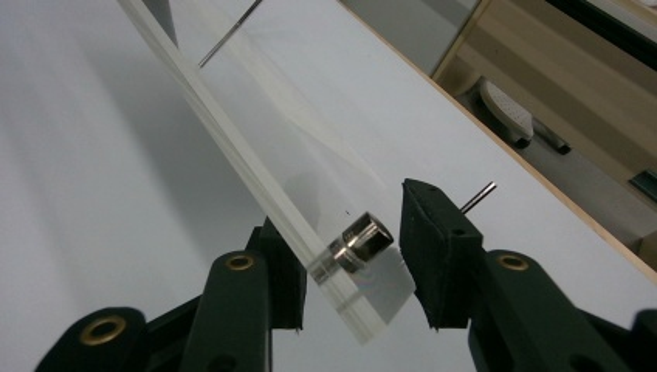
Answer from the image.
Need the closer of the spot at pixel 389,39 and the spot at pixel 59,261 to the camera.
the spot at pixel 59,261
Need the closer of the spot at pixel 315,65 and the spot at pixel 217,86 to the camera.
the spot at pixel 217,86
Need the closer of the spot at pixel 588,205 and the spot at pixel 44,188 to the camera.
the spot at pixel 44,188
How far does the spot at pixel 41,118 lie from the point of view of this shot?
approx. 22.7 cm
